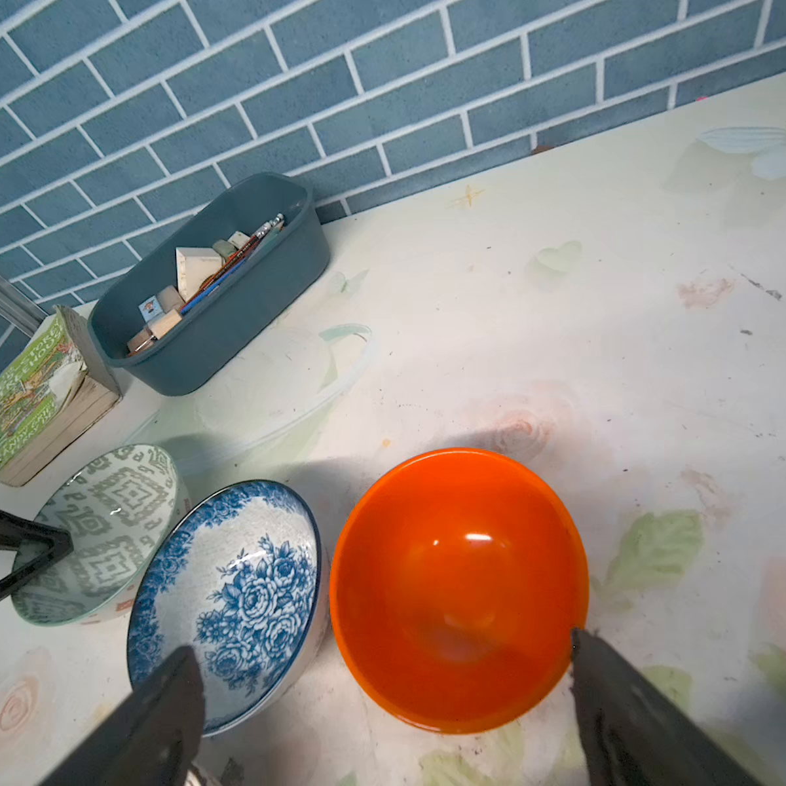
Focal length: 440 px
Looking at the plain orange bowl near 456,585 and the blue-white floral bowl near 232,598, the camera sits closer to the plain orange bowl.
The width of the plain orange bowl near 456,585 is 11.0 cm.
